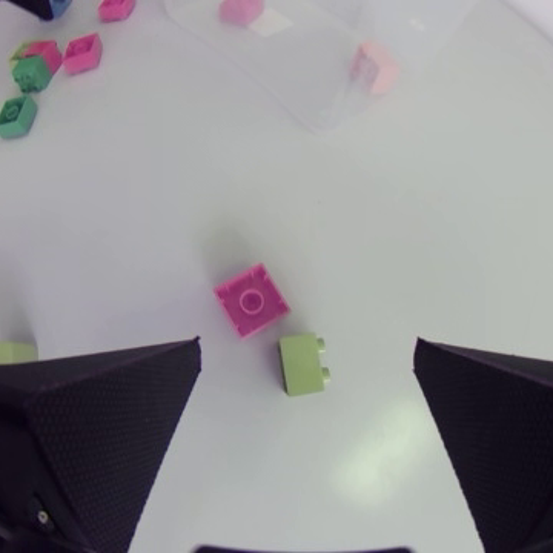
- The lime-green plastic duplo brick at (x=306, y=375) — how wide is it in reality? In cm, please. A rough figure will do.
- 2 centimeters
